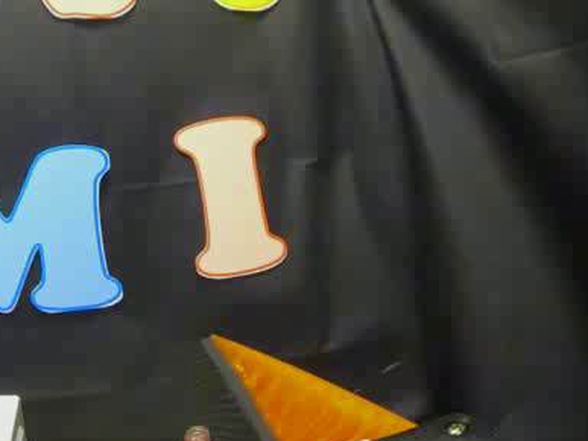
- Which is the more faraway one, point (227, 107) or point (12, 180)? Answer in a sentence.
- That would be point (227, 107).
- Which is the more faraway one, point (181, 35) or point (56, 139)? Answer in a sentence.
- That would be point (181, 35).
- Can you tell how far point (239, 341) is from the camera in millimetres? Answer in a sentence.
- That's 867 mm.
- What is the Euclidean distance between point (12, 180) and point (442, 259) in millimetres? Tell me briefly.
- 770 mm or so.
